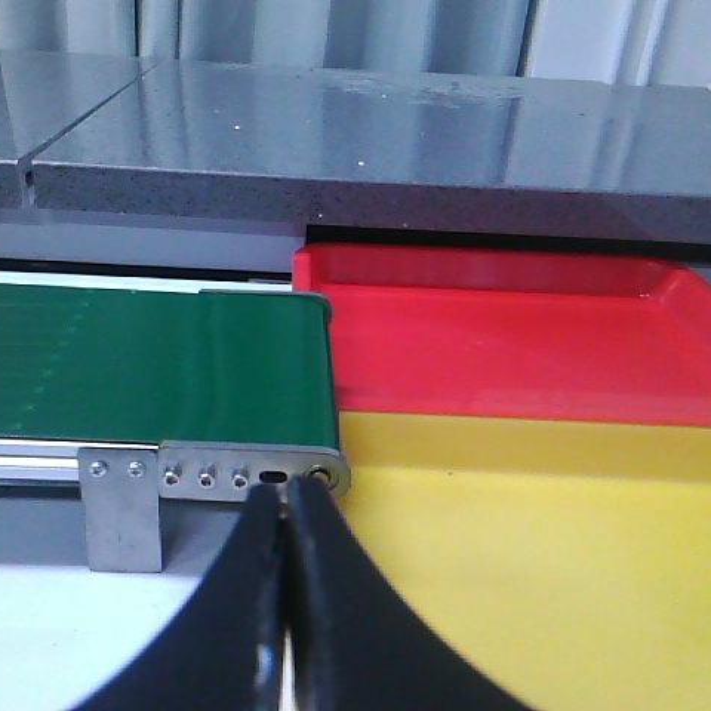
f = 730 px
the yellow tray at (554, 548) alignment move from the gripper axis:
right: 0.126 m, then down: 0.148 m
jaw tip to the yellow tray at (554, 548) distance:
0.278 m
